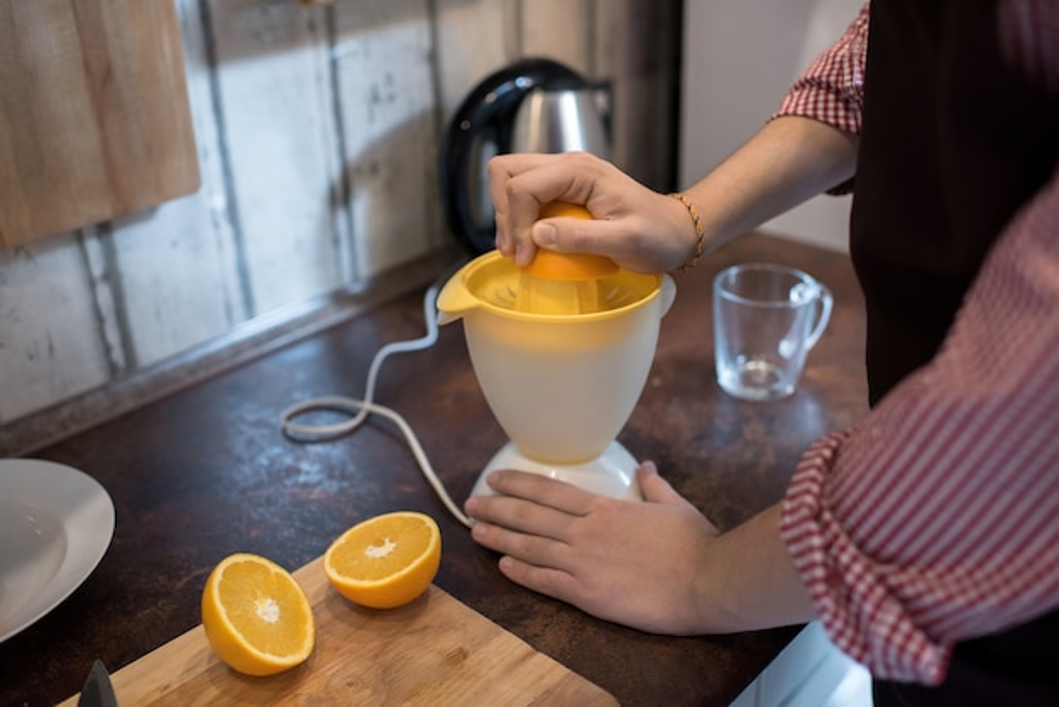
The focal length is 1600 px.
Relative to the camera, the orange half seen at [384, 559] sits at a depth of 40.3 inches.
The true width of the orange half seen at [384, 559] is 3.0 inches.
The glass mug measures 4.4 inches across.
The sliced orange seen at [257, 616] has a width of 3.1 inches.
